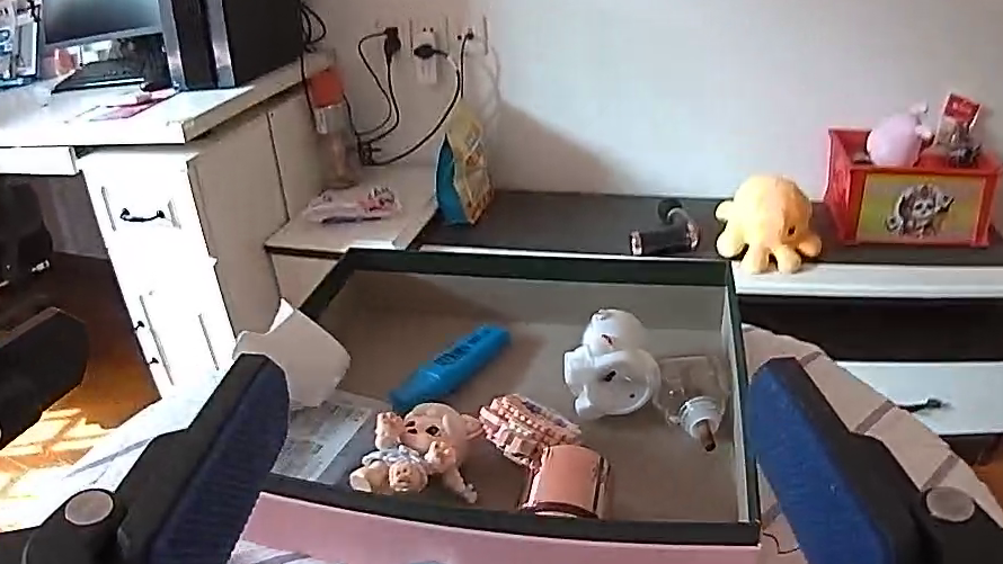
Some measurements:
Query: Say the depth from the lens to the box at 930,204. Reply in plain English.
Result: The z-distance from the camera to the box at 930,204 is 1107mm.
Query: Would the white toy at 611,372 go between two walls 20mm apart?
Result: no
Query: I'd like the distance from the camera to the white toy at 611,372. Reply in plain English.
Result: The white toy at 611,372 is at a depth of 368mm.
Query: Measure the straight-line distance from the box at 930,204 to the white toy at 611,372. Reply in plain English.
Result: The distance separating the box at 930,204 and the white toy at 611,372 is roughly 1026mm.
